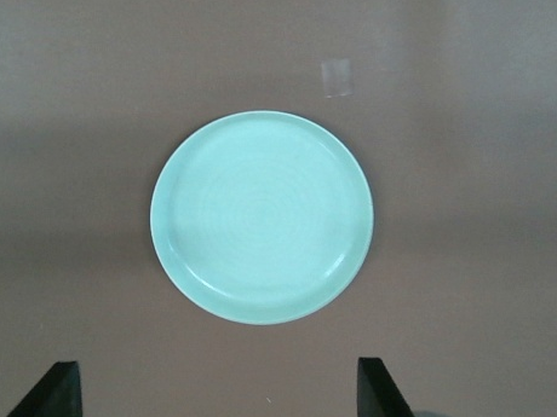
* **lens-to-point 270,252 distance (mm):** 417
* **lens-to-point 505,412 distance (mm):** 479
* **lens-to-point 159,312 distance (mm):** 428
